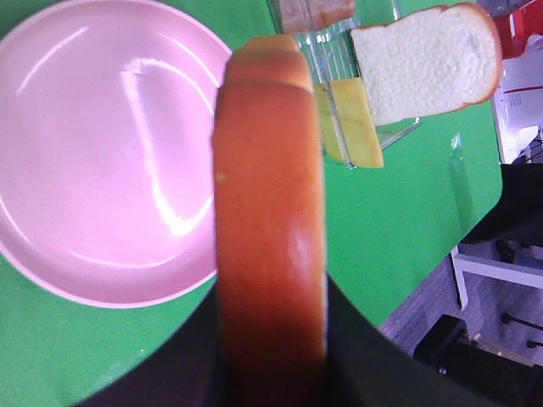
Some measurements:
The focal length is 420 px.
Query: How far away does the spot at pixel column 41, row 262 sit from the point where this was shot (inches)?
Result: 10.0 inches
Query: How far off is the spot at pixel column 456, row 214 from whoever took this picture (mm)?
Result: 606 millimetres
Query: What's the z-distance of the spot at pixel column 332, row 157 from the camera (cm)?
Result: 40.9 centimetres
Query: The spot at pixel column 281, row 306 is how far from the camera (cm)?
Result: 7.0 centimetres
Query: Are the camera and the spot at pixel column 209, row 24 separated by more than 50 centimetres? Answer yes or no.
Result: No
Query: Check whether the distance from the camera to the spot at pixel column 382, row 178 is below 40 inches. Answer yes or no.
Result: Yes
